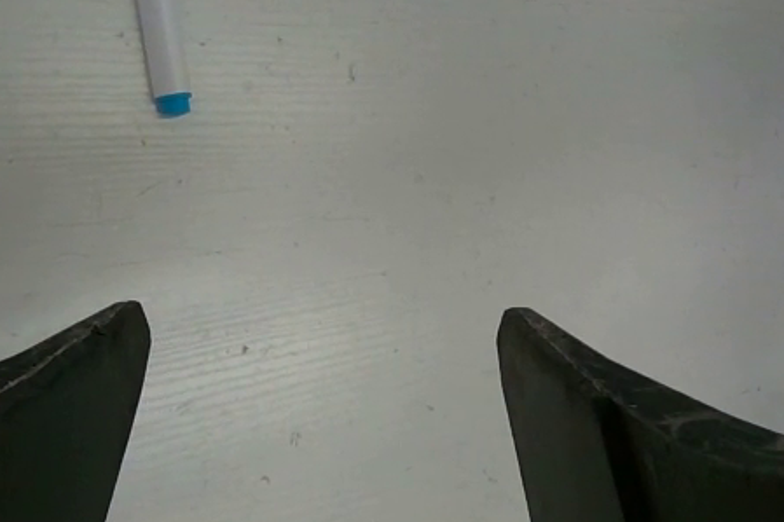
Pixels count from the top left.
the pen located at (166, 35) axial distance ahead of gripper: 124 mm
the pen located at (166, 35) L/R of the gripper: left
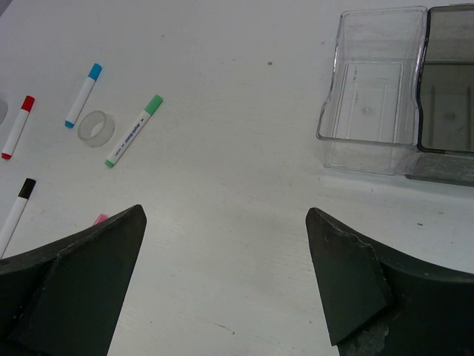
the green marker located at (157, 100) axial distance ahead of gripper: 271 mm
the green marker located at (157, 100) L/R of the gripper: left
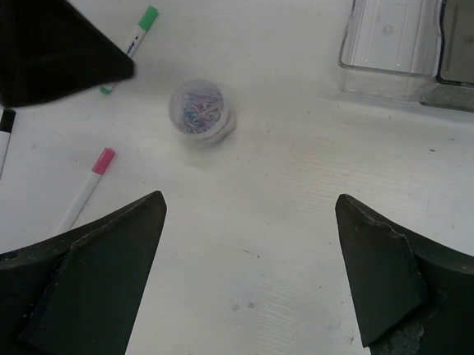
the green marker located at (151, 14) axial distance ahead of gripper: 309 mm
the green marker located at (151, 14) L/R of the gripper: left
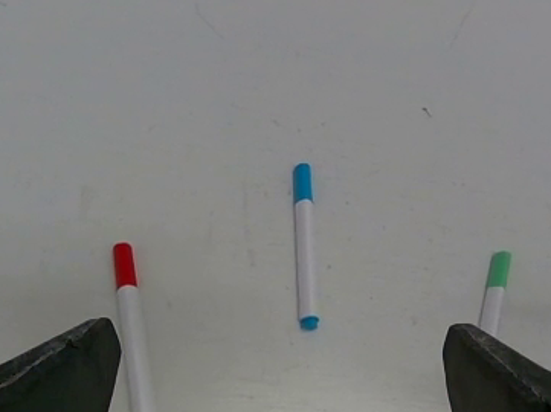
the red marker located at (130, 301) axial distance ahead of gripper: 140 mm
the red marker located at (130, 301) L/R of the gripper: left
